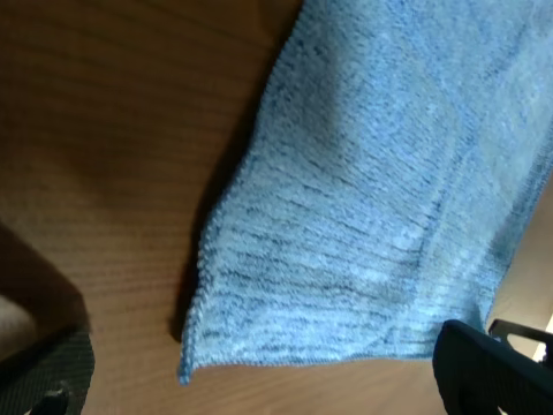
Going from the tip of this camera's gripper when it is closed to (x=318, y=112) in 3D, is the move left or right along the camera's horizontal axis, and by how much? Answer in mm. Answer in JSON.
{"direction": "right", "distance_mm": 20}

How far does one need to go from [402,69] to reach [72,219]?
0.14m

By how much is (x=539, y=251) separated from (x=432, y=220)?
0.34 meters

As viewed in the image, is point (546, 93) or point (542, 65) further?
point (546, 93)

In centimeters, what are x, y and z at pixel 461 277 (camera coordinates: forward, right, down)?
(29.7, 14.3, 5.4)

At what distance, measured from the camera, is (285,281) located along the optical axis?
14.6cm

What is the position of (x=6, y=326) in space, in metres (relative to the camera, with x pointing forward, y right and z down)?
(0.084, -0.064, 0.028)

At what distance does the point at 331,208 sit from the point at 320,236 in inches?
0.50

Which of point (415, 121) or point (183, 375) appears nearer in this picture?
point (183, 375)

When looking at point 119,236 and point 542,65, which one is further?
point 542,65

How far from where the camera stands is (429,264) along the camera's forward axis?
9.50 inches

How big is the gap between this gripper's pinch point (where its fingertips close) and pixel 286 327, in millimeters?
66

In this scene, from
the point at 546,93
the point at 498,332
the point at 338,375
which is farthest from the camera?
the point at 498,332

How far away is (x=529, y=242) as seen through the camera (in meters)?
0.41

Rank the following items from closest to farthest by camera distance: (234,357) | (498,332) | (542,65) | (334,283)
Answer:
(234,357), (334,283), (542,65), (498,332)

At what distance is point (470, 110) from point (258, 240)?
15.3cm

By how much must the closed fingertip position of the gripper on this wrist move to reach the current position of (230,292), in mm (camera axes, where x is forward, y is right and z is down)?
(32, -10, -5)

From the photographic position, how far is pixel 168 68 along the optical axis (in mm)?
91

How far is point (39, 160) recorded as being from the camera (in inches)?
3.08

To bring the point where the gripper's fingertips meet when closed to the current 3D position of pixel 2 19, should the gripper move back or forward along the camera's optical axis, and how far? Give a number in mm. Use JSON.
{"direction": "back", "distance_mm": 28}

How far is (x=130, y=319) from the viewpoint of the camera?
0.351 ft

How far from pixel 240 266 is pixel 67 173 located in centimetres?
6.3

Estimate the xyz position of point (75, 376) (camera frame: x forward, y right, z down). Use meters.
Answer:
(0.089, -0.050, 0.042)

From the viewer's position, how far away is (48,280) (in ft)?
0.29

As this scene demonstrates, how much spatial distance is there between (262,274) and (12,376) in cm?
8.2

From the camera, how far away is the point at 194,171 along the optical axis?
105 millimetres

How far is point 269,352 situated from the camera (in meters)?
0.15
